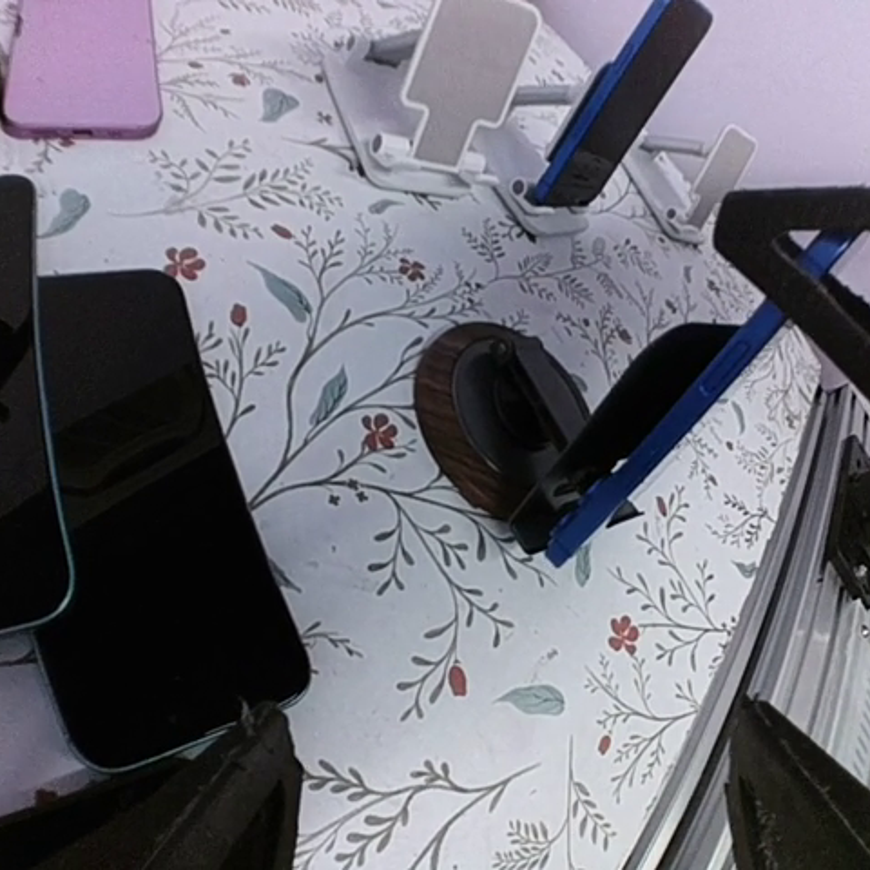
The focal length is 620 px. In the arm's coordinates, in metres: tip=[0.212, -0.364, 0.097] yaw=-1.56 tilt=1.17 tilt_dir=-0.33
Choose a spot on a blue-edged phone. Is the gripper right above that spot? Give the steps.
Blue-edged phone: at (611, 493)
Going straight down, the gripper lands at: (314, 753)
Error right in the picture ≈ 0.061 m
Error up in the picture ≈ 0.079 m
Picture right, in the arm's axes = (cos(yaw), sin(yaw)) = (cos(-1.56), sin(-1.56)) = (0.011, -1.000)
Picture up, in the arm's axes = (-sin(yaw), cos(yaw)) = (1.000, 0.011)
Move = error right · picture right + error up · picture up = 0.061 · (0.011, -1.000) + 0.079 · (1.000, 0.011) = (0.080, -0.060) m
Target = tip + move = (0.212, -0.364) + (0.080, -0.060) = (0.292, -0.424) m
Distance to move = √(0.080² + (-0.060)²) = 0.100 m
Lined up (within 0.02 m)? 0.100 ≥ 0.02, so no
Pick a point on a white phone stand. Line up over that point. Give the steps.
White phone stand: at (417, 91)
Going straight down, the gripper lands at: (314, 753)
Error right in the picture ≈ -0.025 m (measured in the arm's xy plane; from this camera angle, the point appears right of the landing spot)
Error up in the picture ≈ 0.260 m
Picture right, in the arm's axes = (cos(yaw), sin(yaw)) = (cos(-1.56), sin(-1.56)) = (0.011, -1.000)
Picture up, in the arm's axes = (-sin(yaw), cos(yaw)) = (1.000, 0.011)
Move = error right · picture right + error up · picture up = -0.025 · (0.011, -1.000) + 0.260 · (1.000, 0.011) = (0.260, 0.028) m
Target = tip + move = (0.212, -0.364) + (0.260, 0.028) = (0.472, -0.336) m
Distance to move = √(0.260² + 0.028²) = 0.262 m
Lined up before the move (within 0.02 m)? 0.262 ≥ 0.02, so no
